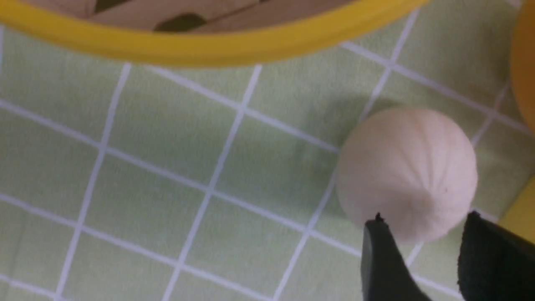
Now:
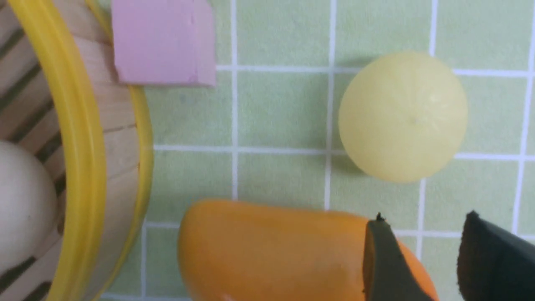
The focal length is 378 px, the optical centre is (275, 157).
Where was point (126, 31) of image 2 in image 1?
out of view
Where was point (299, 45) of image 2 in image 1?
out of view
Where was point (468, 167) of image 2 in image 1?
out of view
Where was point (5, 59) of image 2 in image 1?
out of view
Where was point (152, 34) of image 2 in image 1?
out of view
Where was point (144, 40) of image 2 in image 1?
out of view
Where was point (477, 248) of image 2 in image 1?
on the gripper
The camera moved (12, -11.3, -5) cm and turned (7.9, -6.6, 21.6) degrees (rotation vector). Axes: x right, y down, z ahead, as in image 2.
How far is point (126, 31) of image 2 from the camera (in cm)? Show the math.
In image 1: out of view, so can't triangulate
Depth by eye ≈ 15.0 cm
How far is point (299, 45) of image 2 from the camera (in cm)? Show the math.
In image 1: out of view, so can't triangulate
Depth by eye ≈ 18.3 cm
